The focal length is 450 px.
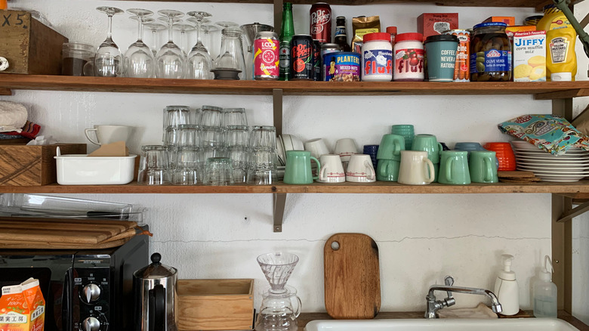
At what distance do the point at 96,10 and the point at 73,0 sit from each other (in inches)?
3.7

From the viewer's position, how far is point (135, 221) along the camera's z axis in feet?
5.77

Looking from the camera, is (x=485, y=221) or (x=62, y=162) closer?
(x=62, y=162)

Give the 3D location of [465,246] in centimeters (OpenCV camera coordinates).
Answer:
(71, 34, 185)

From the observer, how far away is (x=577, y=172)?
1.56 meters

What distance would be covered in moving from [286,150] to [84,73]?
75cm

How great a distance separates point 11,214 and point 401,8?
170 cm

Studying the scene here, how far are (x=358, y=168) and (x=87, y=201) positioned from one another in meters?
1.07

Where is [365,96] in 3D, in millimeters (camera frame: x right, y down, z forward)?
(283, -277, 1794)

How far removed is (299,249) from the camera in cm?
181

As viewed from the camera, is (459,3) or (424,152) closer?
(424,152)

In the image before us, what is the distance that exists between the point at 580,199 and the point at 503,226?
309mm

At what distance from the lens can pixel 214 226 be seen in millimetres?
1795

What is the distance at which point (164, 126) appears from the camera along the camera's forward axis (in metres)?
1.66

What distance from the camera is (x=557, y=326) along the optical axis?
1676 millimetres

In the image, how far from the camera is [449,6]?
180 cm

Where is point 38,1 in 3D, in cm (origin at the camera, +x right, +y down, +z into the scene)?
(-98, -63, 171)

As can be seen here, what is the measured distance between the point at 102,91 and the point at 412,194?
4.24ft

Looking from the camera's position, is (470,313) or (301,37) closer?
(301,37)

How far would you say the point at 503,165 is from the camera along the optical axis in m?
1.69

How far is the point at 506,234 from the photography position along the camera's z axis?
185cm
